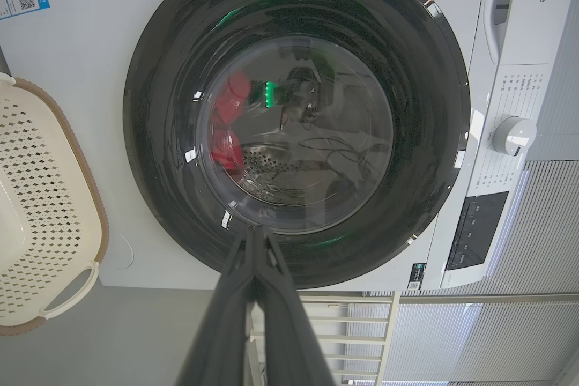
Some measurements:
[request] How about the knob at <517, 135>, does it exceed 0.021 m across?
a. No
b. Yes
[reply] b.
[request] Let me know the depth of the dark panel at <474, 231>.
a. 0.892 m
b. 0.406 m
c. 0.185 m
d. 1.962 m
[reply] b.
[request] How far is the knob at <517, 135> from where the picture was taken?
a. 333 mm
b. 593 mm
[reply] a.
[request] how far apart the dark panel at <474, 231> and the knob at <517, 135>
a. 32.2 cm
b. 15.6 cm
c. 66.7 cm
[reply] b.
